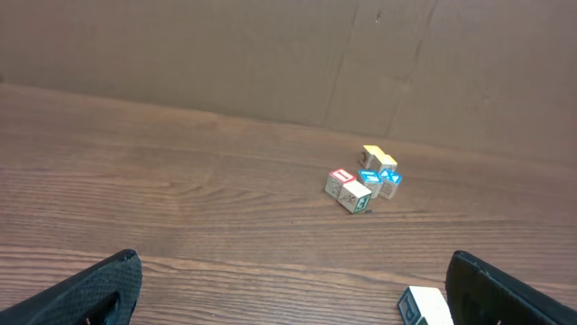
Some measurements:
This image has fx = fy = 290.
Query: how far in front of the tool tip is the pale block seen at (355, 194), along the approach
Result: 258 millimetres.
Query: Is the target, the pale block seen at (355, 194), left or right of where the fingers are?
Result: Right.
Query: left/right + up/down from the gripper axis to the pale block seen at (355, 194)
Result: 87 millimetres to the right; 135 millimetres down.
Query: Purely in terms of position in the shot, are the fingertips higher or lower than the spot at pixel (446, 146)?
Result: Lower.
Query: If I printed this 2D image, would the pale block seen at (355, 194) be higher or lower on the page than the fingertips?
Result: Higher.
